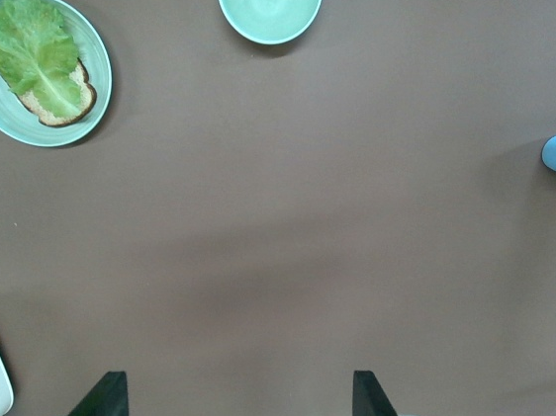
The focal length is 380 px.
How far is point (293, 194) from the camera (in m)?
0.600
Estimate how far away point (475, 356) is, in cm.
68.1
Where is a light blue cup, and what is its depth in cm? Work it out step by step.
Position in the image: (269, 18)
Endpoints: (227, 18), (314, 18)
Size in pixels = 314 - 227 = 87 px
True size ≈ 11.3 cm
Depth = focal length × true size / size in pixels = 380 × 11.3 / 87 = 49.4 cm
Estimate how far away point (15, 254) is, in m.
0.610
